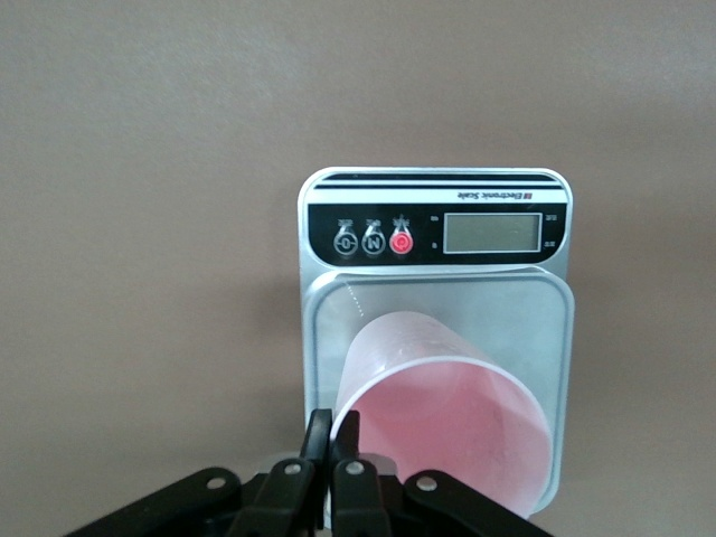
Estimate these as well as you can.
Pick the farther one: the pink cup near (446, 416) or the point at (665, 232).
point at (665, 232)

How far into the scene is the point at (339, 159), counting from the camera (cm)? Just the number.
23.8

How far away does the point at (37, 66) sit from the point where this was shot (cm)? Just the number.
21.5

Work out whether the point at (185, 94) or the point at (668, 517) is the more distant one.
point at (668, 517)

